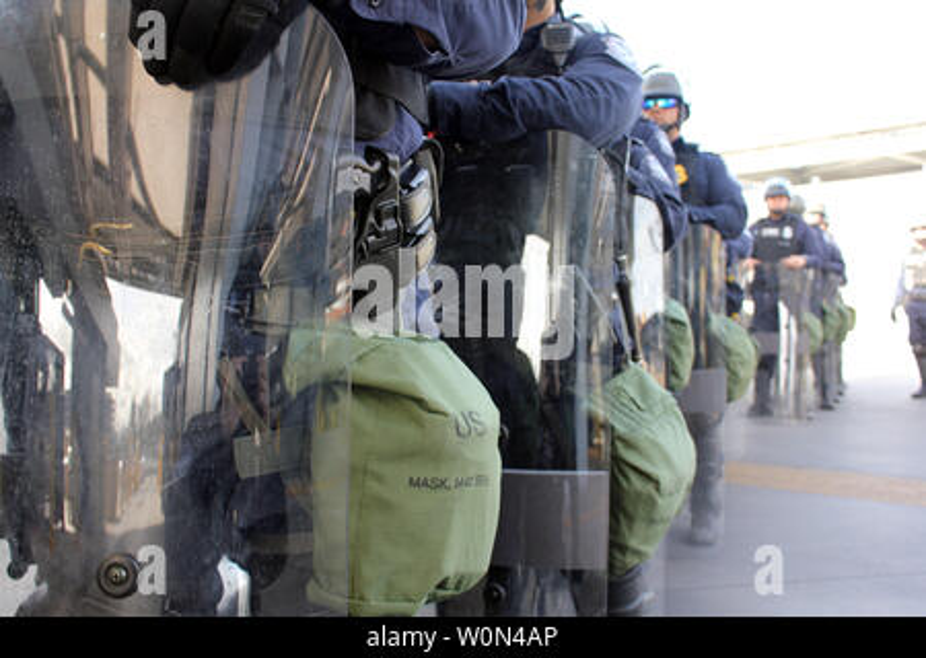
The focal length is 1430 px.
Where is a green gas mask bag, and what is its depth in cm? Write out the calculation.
Location: (392, 469)
Edge pixels: (369, 336), (416, 611)
Apparent size = √((416 - 369)² + (611 - 336)²) = 279 px
Real size ≈ 38.7 cm
Distance = focal length × real size / apparent size = 1430 × 38.7 / 279 = 198.4 cm
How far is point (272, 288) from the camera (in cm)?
177.5
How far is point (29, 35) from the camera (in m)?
1.72
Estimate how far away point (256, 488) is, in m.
1.78
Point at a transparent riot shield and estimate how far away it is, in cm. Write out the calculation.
Location: (538, 358)
Edge pixels: (521, 140), (554, 613)
Apparent size = √((554 - 521)² + (613 - 140)²) = 474 px
Real size ≈ 86.1 cm
Distance = focal length × real size / apparent size = 1430 × 86.1 / 474 = 259.8 cm
